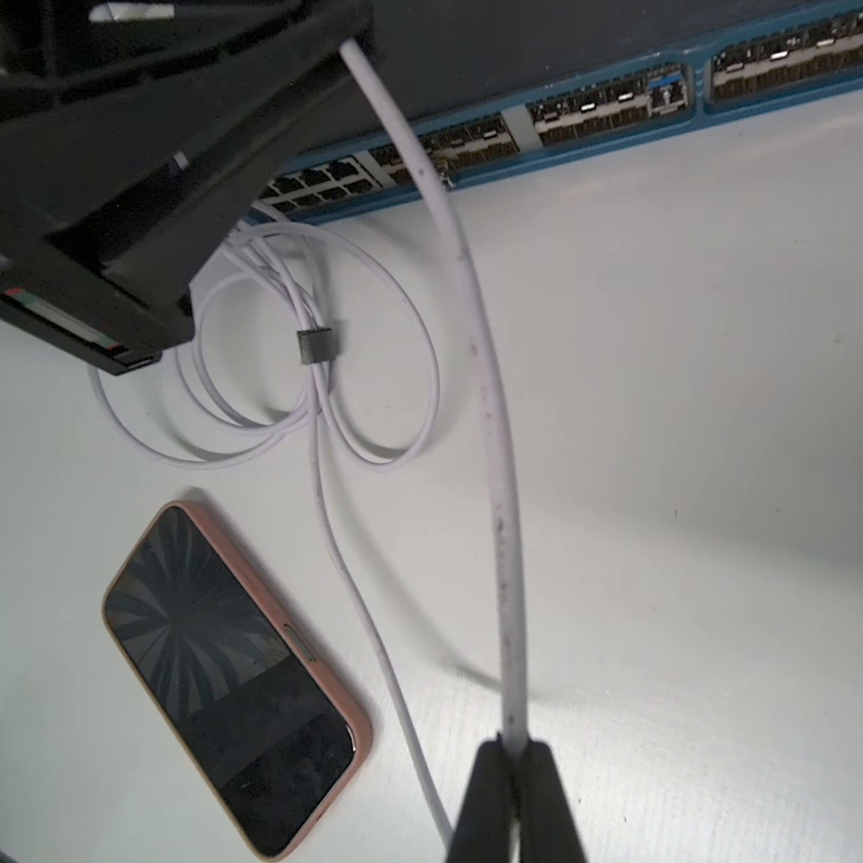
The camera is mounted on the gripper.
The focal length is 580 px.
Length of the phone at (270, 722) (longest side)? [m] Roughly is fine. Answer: I'd say 0.15 meters.
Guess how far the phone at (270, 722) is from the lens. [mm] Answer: That's 253 millimeters.
